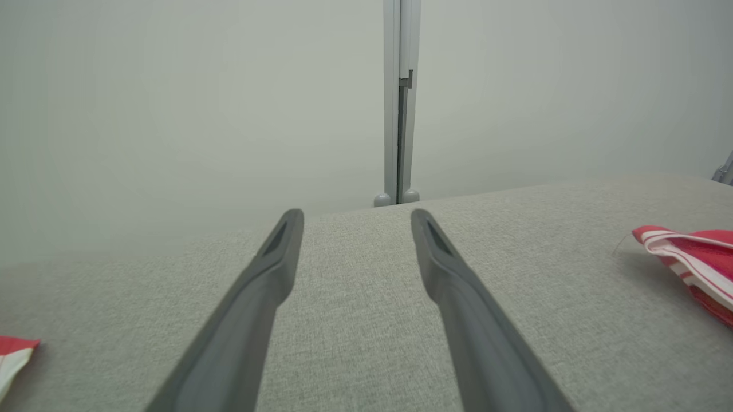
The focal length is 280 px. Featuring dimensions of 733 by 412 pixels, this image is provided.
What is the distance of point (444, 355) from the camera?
6.40 inches

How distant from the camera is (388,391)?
14.6cm

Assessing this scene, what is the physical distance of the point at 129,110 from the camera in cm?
47.4

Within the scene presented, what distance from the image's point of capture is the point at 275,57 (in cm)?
48.5

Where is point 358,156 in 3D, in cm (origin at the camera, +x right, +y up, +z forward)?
(-1.7, 8.7, 59.8)

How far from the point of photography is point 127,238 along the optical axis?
57.4 centimetres

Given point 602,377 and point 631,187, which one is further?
point 631,187

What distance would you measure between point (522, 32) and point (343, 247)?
576 millimetres

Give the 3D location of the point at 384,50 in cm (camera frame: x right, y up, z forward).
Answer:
(3.3, 27.2, 51.7)

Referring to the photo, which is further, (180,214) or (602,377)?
(180,214)

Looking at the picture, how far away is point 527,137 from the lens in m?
0.660

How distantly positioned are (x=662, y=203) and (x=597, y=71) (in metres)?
0.448

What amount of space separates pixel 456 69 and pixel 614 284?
478mm

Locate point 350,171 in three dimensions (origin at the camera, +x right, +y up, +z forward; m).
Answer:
(-0.035, 0.055, 0.609)

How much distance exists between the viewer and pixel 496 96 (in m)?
0.600

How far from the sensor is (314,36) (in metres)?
0.483

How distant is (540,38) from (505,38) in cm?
8.0

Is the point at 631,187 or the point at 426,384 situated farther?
the point at 631,187

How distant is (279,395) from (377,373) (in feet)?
0.177

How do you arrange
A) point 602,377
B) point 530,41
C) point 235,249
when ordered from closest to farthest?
1. point 602,377
2. point 235,249
3. point 530,41

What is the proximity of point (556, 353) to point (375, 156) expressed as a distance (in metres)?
0.490

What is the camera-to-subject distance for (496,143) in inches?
25.63

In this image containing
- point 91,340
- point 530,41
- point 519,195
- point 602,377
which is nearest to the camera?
point 602,377
